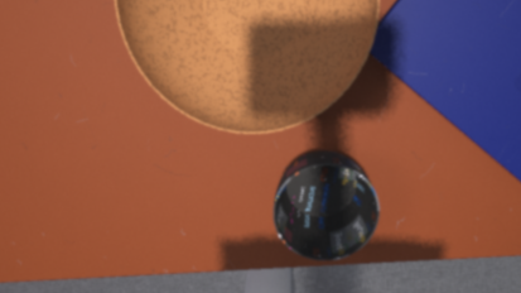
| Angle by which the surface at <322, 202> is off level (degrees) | 0 |
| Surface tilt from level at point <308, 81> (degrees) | 44 |
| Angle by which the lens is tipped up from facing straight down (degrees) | 17 |
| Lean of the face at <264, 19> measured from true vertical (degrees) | 90 |
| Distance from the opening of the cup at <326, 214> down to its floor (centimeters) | 4 |
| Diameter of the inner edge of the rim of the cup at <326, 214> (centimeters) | 6 |
